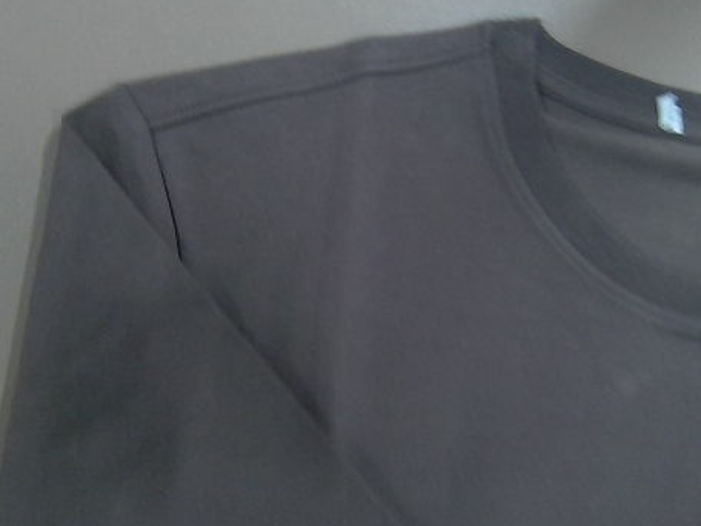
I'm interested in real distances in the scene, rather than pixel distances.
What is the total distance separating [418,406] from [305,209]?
76 mm

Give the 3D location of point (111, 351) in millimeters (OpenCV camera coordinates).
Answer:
(-73, 27, 218)

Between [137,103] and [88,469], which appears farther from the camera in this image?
[137,103]

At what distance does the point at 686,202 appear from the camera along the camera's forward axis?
0.282 m

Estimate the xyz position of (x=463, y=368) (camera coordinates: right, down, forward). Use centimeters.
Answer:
(3.9, 3.6, 24.5)

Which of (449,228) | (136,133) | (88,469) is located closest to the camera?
(88,469)

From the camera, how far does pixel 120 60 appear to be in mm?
239

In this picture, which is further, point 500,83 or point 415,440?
point 500,83

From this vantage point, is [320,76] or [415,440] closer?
[415,440]

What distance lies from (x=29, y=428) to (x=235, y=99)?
0.123 m

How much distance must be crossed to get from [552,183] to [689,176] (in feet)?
0.204

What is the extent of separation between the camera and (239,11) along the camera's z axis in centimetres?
25.3

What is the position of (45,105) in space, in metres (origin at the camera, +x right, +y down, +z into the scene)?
(-0.097, -0.050, 0.229)

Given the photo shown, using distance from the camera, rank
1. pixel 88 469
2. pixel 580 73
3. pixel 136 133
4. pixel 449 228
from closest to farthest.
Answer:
pixel 88 469 → pixel 136 133 → pixel 449 228 → pixel 580 73

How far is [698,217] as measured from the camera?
0.926ft

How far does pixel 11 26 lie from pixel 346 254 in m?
0.131

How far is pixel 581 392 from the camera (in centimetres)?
25.3

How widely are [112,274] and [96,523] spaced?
7.4 cm

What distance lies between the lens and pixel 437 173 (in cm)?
25.8

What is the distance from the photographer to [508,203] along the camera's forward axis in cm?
26.3

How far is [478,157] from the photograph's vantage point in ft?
0.865

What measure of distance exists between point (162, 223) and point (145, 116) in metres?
0.037

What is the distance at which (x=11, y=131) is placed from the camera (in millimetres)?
225
